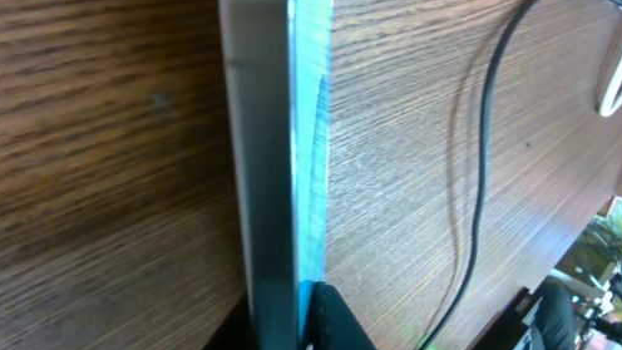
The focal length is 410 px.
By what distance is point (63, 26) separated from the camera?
6.9cm

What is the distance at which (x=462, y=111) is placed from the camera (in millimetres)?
190

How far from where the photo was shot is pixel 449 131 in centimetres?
18.9

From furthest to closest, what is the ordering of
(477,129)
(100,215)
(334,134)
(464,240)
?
1. (464,240)
2. (477,129)
3. (334,134)
4. (100,215)

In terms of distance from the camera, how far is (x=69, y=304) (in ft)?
0.301

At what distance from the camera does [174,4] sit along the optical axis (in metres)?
0.080

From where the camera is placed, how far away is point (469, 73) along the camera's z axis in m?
0.180

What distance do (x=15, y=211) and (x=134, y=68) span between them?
36 millimetres

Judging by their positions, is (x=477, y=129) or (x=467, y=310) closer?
(x=477, y=129)

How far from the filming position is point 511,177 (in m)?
0.281

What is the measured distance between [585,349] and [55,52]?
7.534ft

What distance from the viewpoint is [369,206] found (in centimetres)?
16.6

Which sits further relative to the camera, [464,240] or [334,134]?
[464,240]

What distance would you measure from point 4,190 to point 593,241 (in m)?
2.558

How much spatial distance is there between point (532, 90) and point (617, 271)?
85.20 inches

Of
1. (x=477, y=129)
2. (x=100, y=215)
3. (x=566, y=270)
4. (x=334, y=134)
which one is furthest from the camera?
(x=566, y=270)

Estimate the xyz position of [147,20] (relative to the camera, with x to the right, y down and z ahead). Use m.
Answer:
(-0.032, -0.031, 0.078)

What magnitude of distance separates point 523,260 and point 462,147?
11.04 inches

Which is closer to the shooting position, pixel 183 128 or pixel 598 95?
pixel 183 128

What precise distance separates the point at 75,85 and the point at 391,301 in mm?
193

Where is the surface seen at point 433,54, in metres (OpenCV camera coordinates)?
(0.046, -0.046, 0.154)

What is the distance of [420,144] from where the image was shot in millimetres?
176

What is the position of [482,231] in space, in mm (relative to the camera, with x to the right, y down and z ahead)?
(118, 39, 286)
